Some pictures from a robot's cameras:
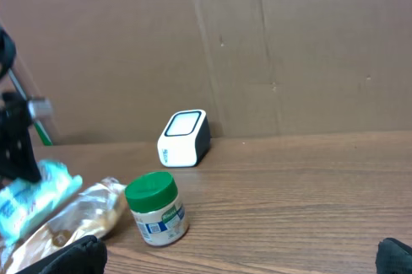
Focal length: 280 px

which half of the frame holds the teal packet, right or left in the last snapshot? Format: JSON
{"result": "left"}
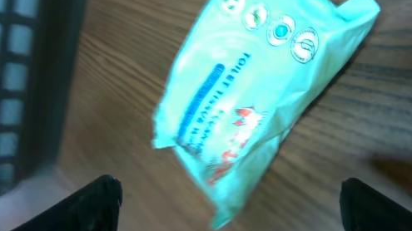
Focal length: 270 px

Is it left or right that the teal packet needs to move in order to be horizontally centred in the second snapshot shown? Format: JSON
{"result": "left"}
